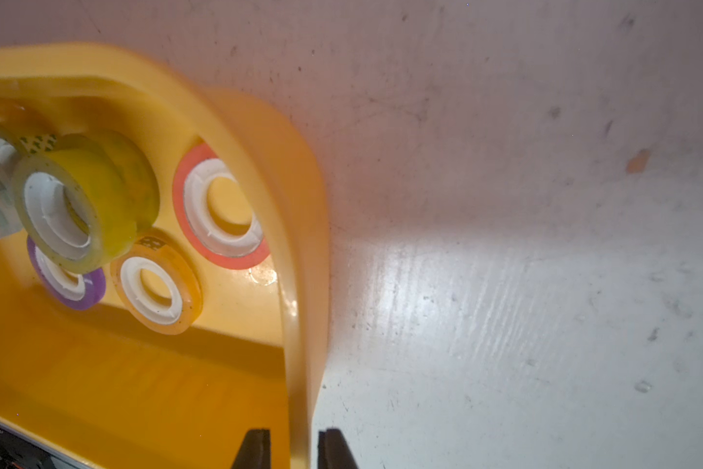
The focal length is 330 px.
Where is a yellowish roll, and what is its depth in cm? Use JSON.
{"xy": [64, 183], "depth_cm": 14.0}
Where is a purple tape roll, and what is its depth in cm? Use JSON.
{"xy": [80, 292], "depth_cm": 21.1}
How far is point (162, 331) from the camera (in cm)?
19.2
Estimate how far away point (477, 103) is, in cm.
10.2
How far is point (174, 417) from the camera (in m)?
0.178
